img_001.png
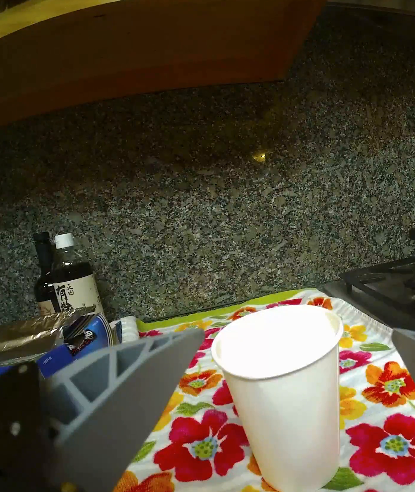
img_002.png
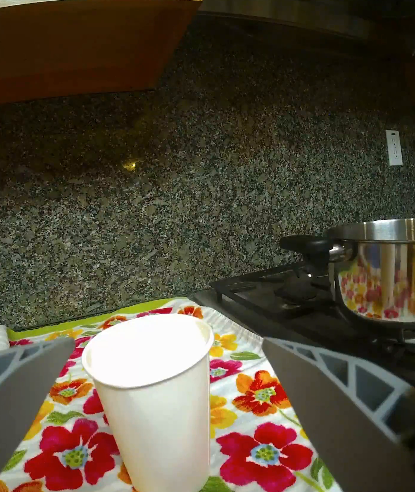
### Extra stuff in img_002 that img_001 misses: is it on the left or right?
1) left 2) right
2

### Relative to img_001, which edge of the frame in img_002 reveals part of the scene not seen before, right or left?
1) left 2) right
2

